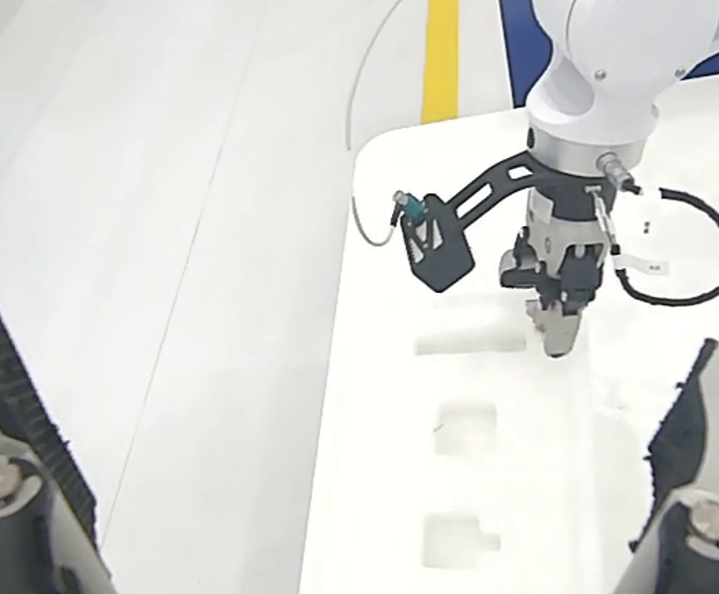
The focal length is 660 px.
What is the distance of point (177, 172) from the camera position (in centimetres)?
193.2

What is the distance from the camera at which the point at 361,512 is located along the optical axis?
510 mm

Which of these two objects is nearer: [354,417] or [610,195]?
[610,195]

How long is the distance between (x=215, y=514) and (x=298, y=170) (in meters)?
0.932

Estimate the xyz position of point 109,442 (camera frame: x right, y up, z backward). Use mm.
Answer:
(-555, -322, -1433)

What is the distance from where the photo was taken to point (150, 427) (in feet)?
4.669

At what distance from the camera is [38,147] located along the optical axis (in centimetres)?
225.3

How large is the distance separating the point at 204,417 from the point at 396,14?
1441 mm

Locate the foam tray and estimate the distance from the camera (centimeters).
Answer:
[372,533], 49.8 centimeters

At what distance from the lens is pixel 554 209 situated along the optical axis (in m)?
0.436

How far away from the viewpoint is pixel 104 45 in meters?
2.567

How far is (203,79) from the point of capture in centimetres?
219.7

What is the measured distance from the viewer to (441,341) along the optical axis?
589mm

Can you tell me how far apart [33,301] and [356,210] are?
1.365 meters

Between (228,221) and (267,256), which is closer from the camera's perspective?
(267,256)

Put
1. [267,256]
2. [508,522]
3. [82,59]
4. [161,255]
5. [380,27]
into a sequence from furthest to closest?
1. [82,59]
2. [380,27]
3. [161,255]
4. [267,256]
5. [508,522]

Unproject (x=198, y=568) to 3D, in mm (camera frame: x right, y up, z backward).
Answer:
(-303, -509, -1205)

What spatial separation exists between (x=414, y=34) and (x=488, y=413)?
1.728m
